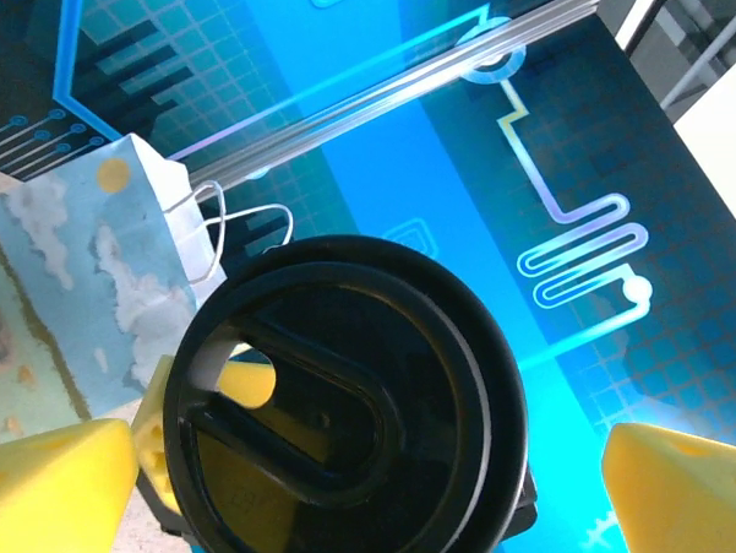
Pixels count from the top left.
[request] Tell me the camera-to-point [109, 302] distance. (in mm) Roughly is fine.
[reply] 389
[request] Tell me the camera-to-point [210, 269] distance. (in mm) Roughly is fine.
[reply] 444
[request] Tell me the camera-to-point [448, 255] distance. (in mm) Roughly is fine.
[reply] 776
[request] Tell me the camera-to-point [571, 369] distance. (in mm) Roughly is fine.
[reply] 723
